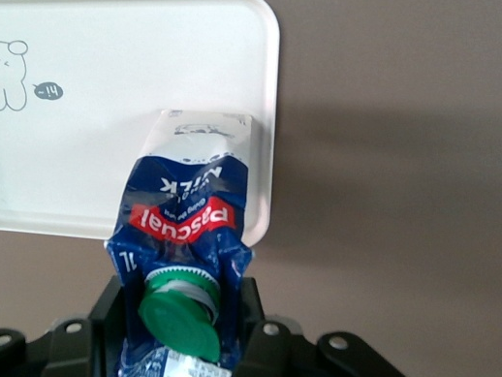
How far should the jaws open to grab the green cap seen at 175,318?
About 26mm
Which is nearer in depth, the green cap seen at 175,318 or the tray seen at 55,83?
The green cap
